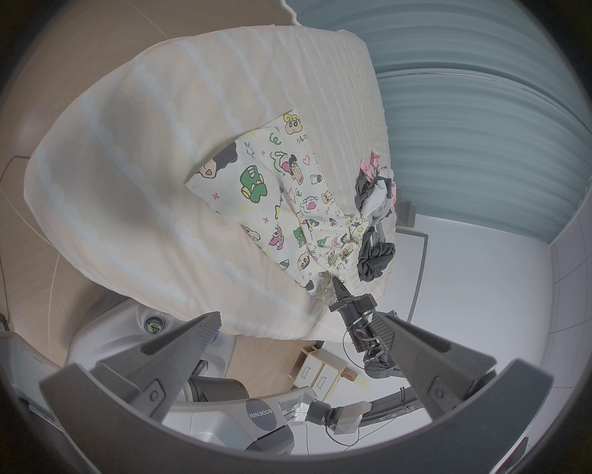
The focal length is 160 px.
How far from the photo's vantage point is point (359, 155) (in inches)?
22.98

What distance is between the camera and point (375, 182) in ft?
2.022

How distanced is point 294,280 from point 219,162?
293 millimetres

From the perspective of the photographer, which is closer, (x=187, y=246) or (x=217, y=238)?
(x=187, y=246)

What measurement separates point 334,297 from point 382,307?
4.662 ft

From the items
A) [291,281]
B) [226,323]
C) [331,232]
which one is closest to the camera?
[226,323]

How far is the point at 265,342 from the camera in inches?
39.71

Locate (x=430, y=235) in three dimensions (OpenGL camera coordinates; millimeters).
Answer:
(1676, 10, -1621)

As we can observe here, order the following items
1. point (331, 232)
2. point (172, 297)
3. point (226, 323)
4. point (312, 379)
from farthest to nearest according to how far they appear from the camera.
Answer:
1. point (312, 379)
2. point (331, 232)
3. point (226, 323)
4. point (172, 297)

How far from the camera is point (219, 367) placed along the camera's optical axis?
1.434 feet

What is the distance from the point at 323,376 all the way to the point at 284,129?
6.018 ft

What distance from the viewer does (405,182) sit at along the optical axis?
1.571 meters

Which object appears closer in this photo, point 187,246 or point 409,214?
point 187,246

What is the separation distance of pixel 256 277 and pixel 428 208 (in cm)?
231.6

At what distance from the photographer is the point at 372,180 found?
0.622 m

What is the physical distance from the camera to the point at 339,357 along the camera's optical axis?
4.685ft

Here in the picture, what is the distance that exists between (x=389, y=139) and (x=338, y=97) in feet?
3.988

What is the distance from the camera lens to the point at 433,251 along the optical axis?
59.68 inches

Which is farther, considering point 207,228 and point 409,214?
point 409,214

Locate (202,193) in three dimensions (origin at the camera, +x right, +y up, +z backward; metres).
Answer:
(-0.108, 0.050, -0.168)

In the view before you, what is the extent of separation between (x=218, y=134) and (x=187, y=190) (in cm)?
8.7

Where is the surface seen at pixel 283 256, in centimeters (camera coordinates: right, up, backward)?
(-2.2, -3.5, -28.3)

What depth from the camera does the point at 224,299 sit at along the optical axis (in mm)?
231
